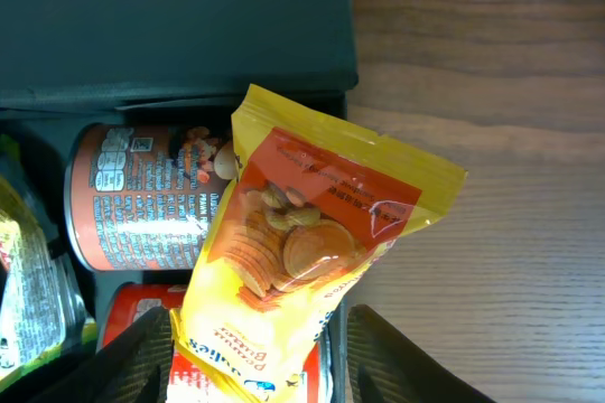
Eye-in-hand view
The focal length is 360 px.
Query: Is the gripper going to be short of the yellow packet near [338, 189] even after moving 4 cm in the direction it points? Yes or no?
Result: No
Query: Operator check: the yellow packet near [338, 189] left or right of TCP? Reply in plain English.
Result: In the photo, the yellow packet near [338, 189] is found to the right of the gripper.
